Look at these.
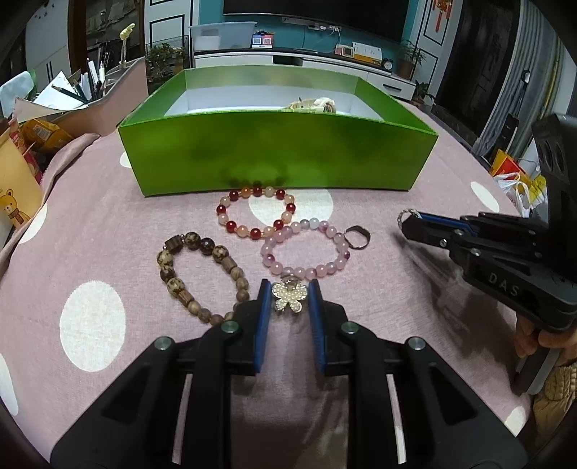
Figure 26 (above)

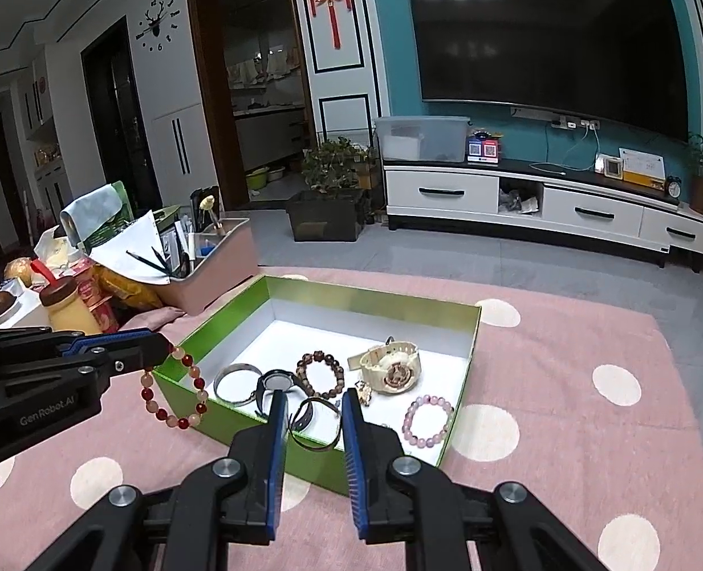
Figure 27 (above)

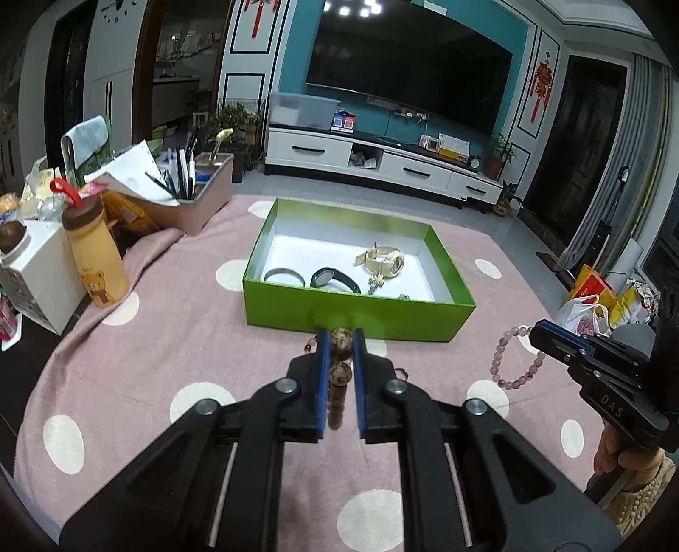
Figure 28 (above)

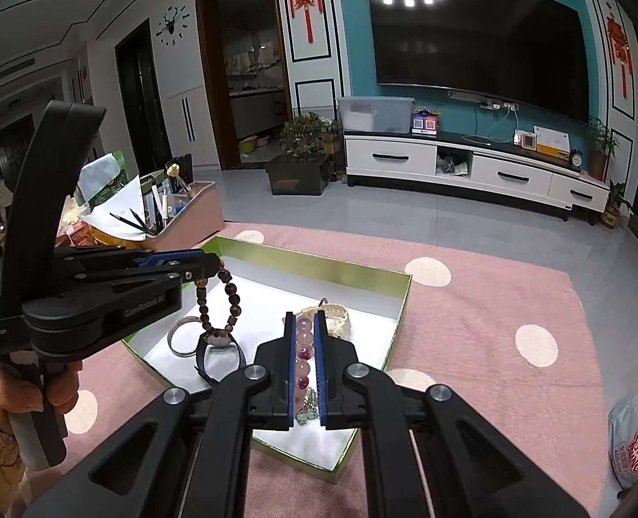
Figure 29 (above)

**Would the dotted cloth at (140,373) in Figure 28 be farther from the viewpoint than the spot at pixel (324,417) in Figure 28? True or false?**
true

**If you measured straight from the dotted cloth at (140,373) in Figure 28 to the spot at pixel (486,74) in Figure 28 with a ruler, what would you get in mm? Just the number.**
2682

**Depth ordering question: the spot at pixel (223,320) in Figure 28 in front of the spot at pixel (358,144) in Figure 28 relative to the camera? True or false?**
true

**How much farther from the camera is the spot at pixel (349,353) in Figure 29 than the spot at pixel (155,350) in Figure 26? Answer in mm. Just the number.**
28

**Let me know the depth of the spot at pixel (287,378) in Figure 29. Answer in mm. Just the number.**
76

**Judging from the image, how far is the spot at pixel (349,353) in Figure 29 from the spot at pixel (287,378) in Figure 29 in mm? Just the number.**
25

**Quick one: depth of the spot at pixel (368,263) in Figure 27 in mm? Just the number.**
1655

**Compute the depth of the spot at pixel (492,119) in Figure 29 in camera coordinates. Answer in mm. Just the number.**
1395

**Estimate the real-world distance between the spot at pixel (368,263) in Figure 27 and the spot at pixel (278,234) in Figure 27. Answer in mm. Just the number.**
714

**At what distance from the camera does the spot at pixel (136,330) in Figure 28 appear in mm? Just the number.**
241

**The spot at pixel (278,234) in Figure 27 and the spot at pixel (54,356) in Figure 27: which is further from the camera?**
spot at pixel (278,234) in Figure 27

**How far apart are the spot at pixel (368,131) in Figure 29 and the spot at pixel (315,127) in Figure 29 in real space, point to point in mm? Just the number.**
405

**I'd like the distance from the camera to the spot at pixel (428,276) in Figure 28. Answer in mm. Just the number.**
432

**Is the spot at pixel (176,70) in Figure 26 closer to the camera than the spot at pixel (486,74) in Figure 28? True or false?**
true

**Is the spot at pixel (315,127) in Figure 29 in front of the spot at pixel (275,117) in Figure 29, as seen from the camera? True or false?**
true

